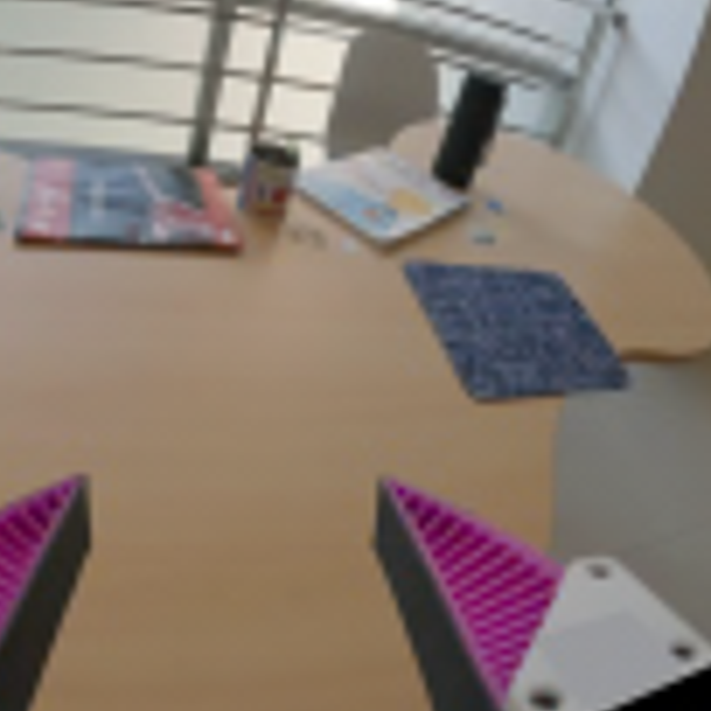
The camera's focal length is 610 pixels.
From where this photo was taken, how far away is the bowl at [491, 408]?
The camera can't see the bowl from here.
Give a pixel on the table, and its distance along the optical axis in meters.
[149, 428], 0.512 meters
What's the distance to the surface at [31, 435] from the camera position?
By my estimate, the surface at [31, 435] is 0.460 meters from the camera.
